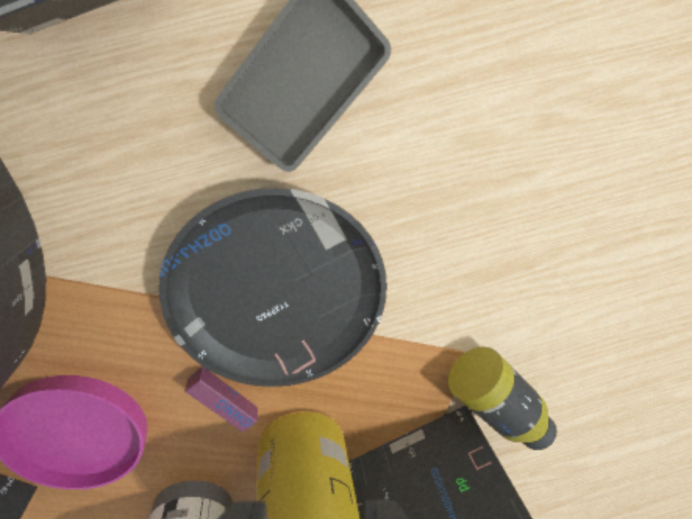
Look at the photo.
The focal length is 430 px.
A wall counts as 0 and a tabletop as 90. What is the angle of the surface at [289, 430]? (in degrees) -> 0
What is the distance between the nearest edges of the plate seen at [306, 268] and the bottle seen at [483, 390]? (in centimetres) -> 7.4
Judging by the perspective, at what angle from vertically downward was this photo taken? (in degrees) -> 25
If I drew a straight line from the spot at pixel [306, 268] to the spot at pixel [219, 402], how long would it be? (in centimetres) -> 11.0
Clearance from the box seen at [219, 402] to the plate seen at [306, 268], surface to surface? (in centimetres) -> 0.8
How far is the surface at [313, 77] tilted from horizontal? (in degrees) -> 0
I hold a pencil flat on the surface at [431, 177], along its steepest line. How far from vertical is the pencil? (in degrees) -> 90
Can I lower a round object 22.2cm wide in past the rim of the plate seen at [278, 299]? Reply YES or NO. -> NO
